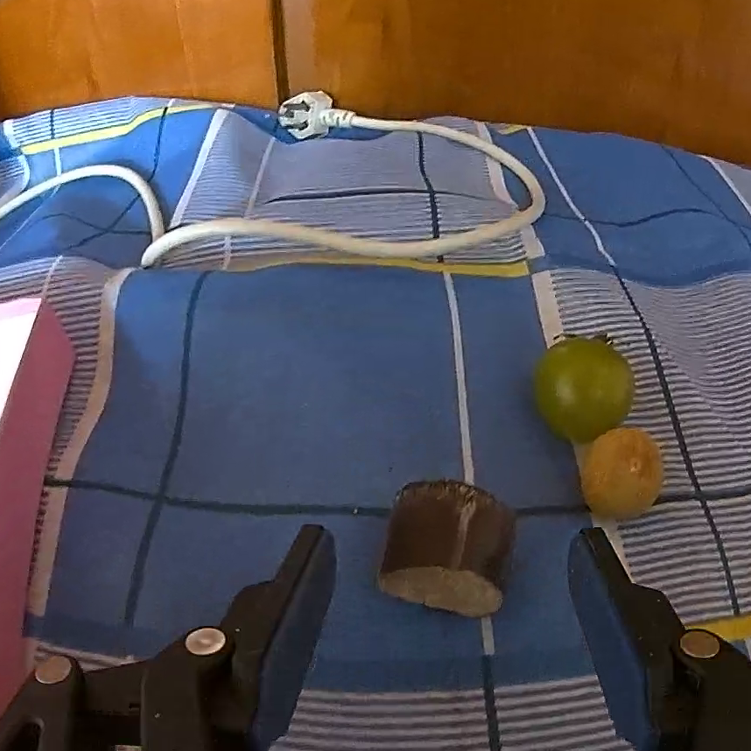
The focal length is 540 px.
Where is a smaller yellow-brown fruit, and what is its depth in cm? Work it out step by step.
Position in the image: (623, 471)
Edges: (616, 428), (626, 519)
Apparent span = √((626 − 616)² + (519 − 428)²) = 92 px
Actual span ≈ 2.6 cm
Depth = focal length × actual span / apparent span = 540 × 2.6 / 92 = 15.3 cm
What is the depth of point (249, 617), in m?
0.080
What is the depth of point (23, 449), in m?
0.122
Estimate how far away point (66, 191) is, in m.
0.244
